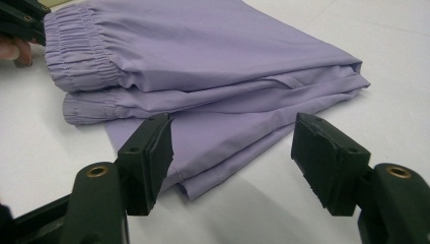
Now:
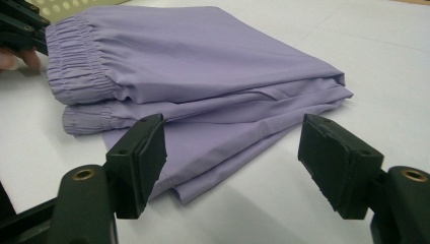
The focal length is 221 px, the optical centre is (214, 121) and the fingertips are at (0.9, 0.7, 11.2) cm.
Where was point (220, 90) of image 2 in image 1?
[233, 79]
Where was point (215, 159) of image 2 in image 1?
[227, 151]
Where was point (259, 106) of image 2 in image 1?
[272, 94]
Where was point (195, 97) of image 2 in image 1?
[206, 85]
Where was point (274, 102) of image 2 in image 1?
[288, 90]
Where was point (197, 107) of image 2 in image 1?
[208, 96]
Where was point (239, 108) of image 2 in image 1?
[252, 96]
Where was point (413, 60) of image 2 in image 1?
[424, 47]
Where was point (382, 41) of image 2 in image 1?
[392, 26]
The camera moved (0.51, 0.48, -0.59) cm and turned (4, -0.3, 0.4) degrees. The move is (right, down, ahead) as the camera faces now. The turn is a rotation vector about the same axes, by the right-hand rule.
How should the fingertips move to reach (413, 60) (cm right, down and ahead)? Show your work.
In image 1: (424, 47)
Lens distortion: small
Without the rotation = (424, 47) rotated by (-4, 0.3, -0.4) degrees = (421, 62)
Disparity in x = 421 - 413 = 8 px, too small to triangulate
Estimated depth ≈ 22.3 cm
Right of the camera = (x - centre x) · depth / focal length = (413 - 214) · 22.3 / 221 = 20.1 cm
Down from the camera = (y - centre y) · depth / focal length = (60 - 121) · 22.3 / 221 = -6.2 cm
Offset = (right, down, depth) - fingertips = (20.1, -6.2, 22.3) - (0.9, 0.7, 11.2) = (19.2, -6.9, 11.1) cm
Between the fingers? no
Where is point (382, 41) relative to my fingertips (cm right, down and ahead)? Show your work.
In image 1: (392, 26)
Lens distortion: small
Without the rotation = (392, 26) rotated by (-4, 0.3, -0.4) degrees = (388, 42)
Disparity in x = 388 - 382 = 6 px, too small to triangulate
Estimated depth ≈ 25.5 cm
Right of the camera ≈ 19.6 cm
Down from the camera ≈ -9.4 cm
Offset = (right, down, depth) - fingertips = (19.6, -9.4, 25.5) - (0.9, 0.7, 11.2) = (18.7, -10.1, 14.3) cm
Between the fingers? no
